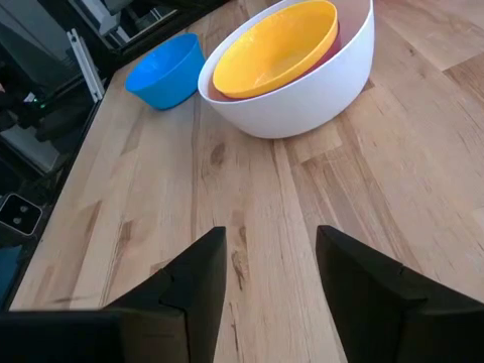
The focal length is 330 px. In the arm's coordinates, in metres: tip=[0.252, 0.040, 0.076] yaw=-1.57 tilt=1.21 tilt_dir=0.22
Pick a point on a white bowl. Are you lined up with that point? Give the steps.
White bowl: at (321, 96)
Spot straight below the gripper: (353, 335)
Error right in the image ≈ 0.024 m, ignoring height (the point only appears left of the landing spot because of the viewpoint)
Error up in the image ≈ 0.152 m
Image right, in the arm's axes = (cos(yaw), sin(yaw)) = (cos(-1.57), sin(-1.57)) = (0.001, -1.000)
Image up, in the arm's axes = (-sin(yaw), cos(yaw)) = (1.000, 0.001)
Move = error right × image right + error up × image up = 0.024 × (0.001, -1.000) + 0.152 × (1.000, 0.001) = (0.152, -0.024) m
Target = tip + move = (0.252, 0.040) + (0.152, -0.024) = (0.404, 0.016) m
Distance to move = √(0.152² + (-0.024)²) = 0.154 m
Lined up (within 0.02 m)? 0.154 ≥ 0.02, so no
